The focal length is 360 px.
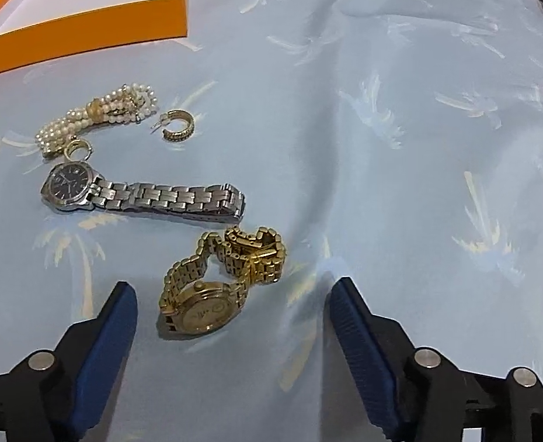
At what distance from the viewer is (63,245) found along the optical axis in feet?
0.428

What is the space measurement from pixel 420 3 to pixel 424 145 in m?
0.221

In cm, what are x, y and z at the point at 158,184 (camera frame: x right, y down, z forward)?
(-4.9, -1.6, 15.1)

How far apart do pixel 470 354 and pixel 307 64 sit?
0.175 meters

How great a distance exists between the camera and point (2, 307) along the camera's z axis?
0.112 m

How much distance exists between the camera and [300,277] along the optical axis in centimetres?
12.8

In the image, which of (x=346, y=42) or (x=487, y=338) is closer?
(x=487, y=338)

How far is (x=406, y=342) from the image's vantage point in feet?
0.283

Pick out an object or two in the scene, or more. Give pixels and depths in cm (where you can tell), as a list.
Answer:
- folded link band (221,279)
- dark dial (71,182): 14.0 cm
- bunched white pearl bracelet (98,118)
- small gold hoop earring (178,127)

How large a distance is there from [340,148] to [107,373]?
0.428 feet

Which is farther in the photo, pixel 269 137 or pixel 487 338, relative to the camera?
pixel 269 137

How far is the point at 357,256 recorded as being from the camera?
133 mm

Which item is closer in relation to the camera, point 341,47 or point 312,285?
point 312,285

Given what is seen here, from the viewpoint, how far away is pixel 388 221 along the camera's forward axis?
0.143 metres

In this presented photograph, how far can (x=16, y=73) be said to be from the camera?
20.0 cm

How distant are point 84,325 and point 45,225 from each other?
2.89 inches

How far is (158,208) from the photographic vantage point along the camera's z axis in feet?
0.456

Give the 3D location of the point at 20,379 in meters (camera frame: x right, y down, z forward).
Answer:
(-0.055, 0.037, 0.061)
